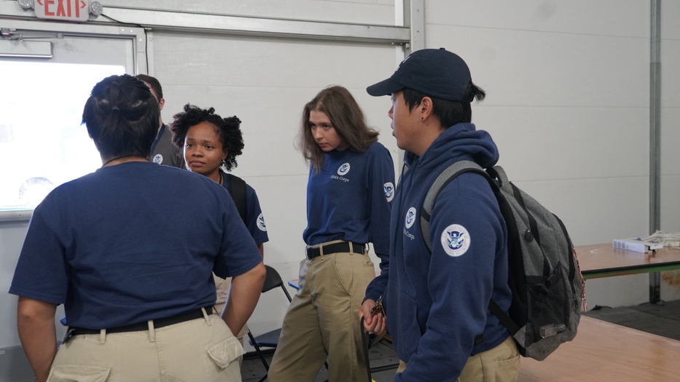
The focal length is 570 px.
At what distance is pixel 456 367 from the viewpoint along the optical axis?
111 centimetres

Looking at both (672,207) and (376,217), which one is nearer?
(376,217)

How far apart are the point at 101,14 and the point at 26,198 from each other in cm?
118

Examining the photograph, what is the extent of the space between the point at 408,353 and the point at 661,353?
99 centimetres

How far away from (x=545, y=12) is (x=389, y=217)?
3256 mm

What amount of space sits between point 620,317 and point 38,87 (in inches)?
183

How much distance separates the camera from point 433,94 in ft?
4.20

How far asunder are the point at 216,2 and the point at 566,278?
3.05 m

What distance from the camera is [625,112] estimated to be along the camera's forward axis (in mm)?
4964

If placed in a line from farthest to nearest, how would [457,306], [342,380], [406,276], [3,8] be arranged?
[3,8]
[342,380]
[406,276]
[457,306]

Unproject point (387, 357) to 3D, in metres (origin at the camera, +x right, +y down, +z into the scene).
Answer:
(0.32, 1.11, 3.76)

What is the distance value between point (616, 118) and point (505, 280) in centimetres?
432

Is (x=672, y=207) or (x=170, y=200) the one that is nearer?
(x=170, y=200)

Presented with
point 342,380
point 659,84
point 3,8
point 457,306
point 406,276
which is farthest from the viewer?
point 659,84

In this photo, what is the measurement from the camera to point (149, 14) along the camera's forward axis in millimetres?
3434

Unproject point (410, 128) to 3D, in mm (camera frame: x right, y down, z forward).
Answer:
(164, -146, 1323)

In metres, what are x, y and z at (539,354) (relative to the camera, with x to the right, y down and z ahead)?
(0.44, 0.36, 1.26)

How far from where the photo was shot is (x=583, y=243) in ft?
15.8

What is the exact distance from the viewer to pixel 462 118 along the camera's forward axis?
51.4 inches

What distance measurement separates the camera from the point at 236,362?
4.40 ft

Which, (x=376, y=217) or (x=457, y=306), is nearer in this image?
(x=457, y=306)

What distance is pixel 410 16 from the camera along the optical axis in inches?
161

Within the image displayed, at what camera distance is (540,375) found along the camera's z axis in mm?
1636
